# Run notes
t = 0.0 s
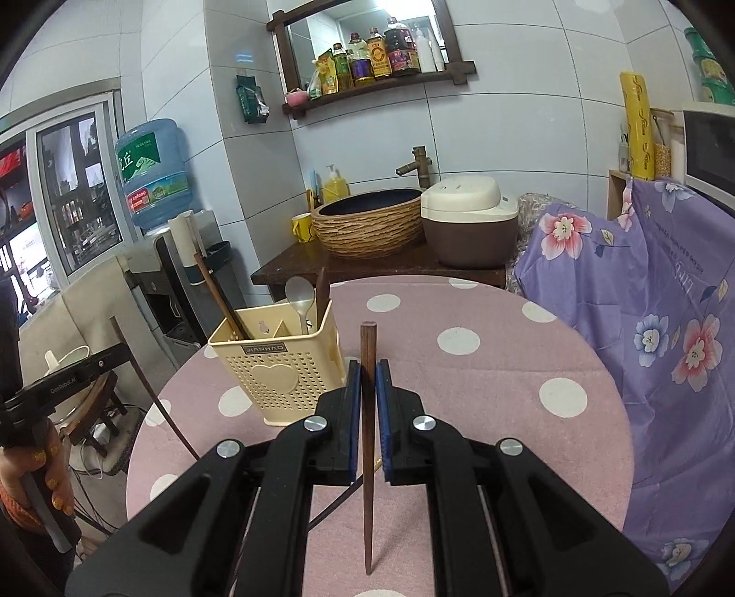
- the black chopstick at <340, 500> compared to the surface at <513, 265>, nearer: the black chopstick at <340, 500>
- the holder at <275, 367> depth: 11.3 inches
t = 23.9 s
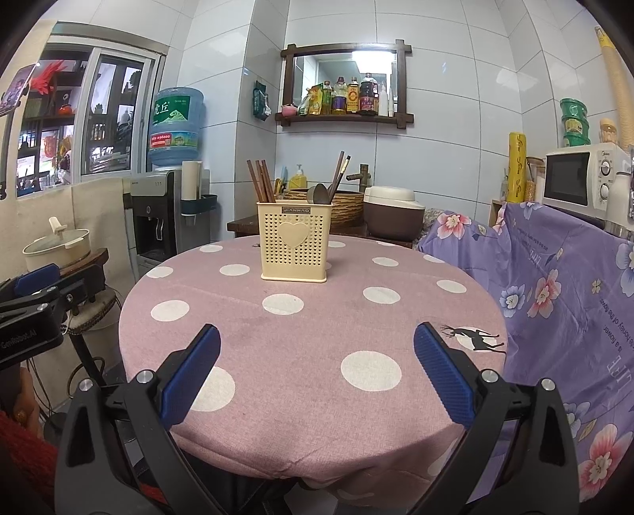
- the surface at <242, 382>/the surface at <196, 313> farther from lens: the surface at <196, 313>
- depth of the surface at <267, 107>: 41.9 inches
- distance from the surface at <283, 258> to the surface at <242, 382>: 11.1 inches
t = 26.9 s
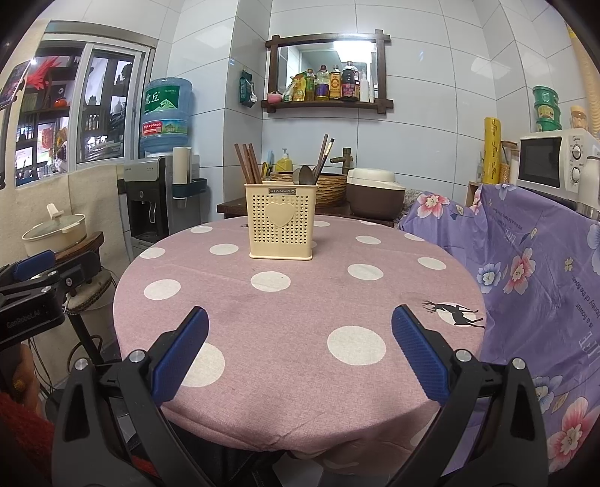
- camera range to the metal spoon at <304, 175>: 18.4 inches
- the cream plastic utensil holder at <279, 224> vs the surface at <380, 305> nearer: the surface at <380, 305>
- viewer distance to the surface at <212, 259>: 18.5 inches
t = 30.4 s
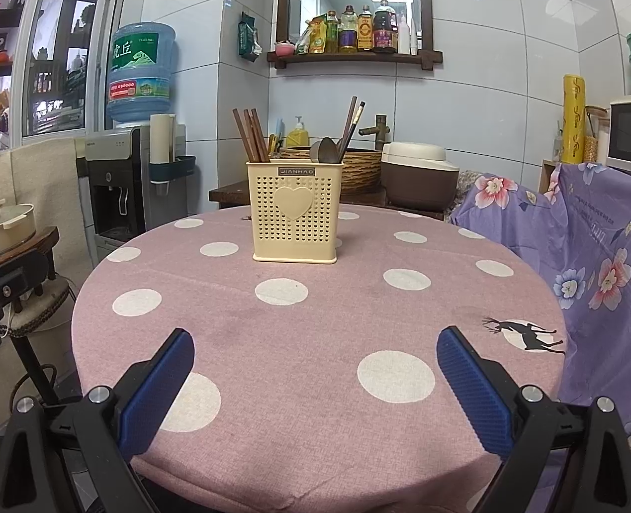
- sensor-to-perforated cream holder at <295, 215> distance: 17.8 inches
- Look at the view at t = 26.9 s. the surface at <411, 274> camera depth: 16.6 inches
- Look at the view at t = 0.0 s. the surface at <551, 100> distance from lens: 25.8 inches
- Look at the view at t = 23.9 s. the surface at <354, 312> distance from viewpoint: 15.1 inches
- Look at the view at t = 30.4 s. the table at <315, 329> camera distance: 12.7 inches
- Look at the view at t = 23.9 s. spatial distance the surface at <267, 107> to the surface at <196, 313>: 44.1 inches
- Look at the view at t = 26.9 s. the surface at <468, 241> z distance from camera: 28.2 inches
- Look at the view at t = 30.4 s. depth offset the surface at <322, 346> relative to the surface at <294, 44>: -34.5 inches
